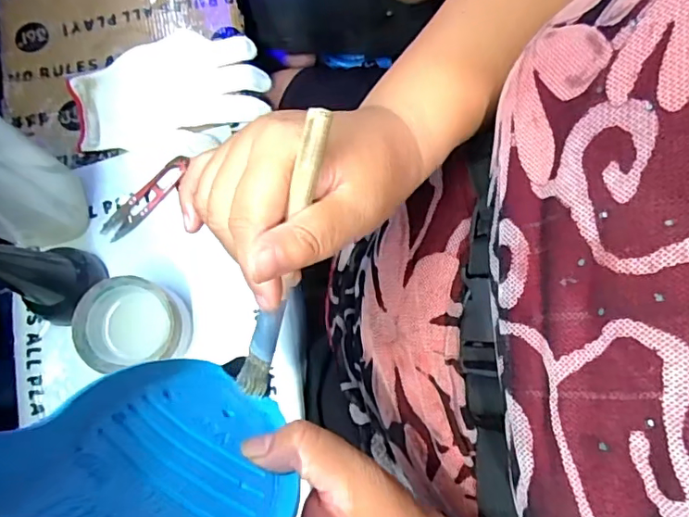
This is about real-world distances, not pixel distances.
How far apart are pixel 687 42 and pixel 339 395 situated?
0.38 meters

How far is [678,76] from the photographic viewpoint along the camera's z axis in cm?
17.7

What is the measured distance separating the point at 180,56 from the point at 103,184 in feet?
0.49

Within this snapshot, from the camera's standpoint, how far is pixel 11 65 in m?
0.54

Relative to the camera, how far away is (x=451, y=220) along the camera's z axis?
305mm

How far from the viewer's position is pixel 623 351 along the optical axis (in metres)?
0.17

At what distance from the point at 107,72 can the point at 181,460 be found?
1.461ft

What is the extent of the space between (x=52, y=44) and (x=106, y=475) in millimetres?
518

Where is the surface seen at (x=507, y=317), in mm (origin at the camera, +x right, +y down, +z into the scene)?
(68, 25, 220)

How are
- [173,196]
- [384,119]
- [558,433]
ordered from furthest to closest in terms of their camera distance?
[173,196]
[384,119]
[558,433]

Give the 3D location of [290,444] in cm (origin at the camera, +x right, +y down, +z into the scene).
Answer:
(-2.4, 8.1, 22.8)

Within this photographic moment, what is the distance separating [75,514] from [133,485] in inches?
1.28

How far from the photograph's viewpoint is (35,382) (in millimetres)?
464

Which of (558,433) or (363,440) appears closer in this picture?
(558,433)

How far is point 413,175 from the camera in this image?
0.874ft

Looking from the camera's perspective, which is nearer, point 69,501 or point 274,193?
point 69,501

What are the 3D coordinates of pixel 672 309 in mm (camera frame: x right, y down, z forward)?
(103, 16, 164)

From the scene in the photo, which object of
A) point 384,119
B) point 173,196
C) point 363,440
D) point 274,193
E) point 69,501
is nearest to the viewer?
point 69,501

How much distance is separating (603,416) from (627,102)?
112mm

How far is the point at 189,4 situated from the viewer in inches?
21.57

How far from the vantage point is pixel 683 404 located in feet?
0.51

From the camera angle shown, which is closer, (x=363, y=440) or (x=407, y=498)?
(x=407, y=498)

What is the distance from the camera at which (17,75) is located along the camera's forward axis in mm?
532
